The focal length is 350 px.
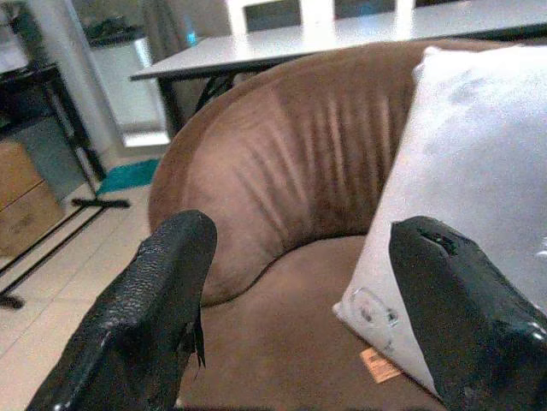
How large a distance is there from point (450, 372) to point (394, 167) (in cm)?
42.0

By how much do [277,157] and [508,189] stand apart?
427 mm

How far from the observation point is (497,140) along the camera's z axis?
0.35 metres

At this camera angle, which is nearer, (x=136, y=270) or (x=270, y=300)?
(x=136, y=270)

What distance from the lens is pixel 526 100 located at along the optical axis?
0.34 meters

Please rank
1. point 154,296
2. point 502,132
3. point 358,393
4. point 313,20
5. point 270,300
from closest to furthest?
point 154,296, point 502,132, point 358,393, point 270,300, point 313,20

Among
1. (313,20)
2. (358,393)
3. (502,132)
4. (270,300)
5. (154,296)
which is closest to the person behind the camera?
(154,296)

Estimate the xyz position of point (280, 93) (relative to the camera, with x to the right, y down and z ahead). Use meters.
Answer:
(0.007, -0.224, 0.708)

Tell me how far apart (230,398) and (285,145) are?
0.45 meters

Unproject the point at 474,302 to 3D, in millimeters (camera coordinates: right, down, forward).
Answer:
(36, 18, 64)

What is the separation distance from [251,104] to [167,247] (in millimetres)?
654

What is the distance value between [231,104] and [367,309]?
45.5 cm

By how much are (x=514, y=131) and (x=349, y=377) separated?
0.36 metres

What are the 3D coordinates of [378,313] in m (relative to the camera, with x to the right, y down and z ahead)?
(0.126, 0.136, 0.437)

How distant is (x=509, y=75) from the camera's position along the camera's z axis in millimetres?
362

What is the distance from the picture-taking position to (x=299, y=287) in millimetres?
647

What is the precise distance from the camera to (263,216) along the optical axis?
68.3 centimetres

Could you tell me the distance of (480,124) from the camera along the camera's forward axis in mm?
362

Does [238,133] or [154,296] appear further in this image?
[238,133]

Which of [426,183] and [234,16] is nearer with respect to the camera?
[426,183]

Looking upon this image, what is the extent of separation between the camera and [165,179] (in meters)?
0.60

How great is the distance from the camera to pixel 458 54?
0.44 metres

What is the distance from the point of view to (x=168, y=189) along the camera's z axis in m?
0.59
